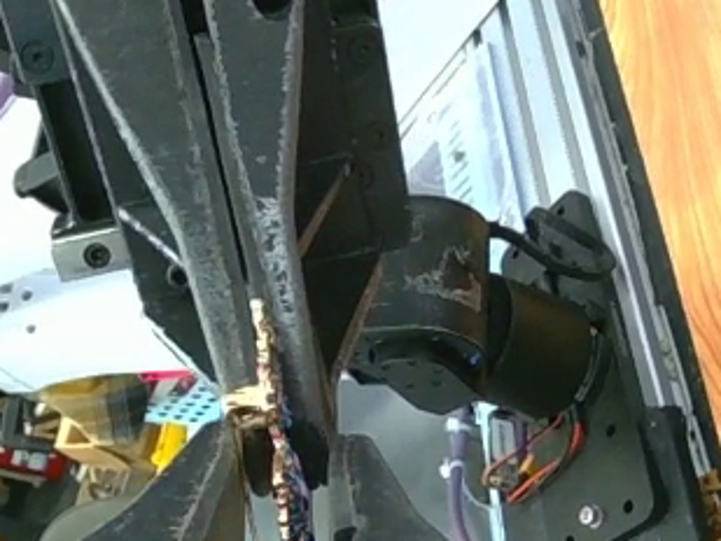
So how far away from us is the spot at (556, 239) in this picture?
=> 53.9 cm
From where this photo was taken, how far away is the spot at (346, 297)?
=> 19.7 cm
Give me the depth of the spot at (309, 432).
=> 14.6 cm
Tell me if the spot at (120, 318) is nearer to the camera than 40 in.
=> Yes
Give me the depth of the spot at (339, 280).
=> 20.0 cm
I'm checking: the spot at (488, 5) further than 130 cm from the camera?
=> No
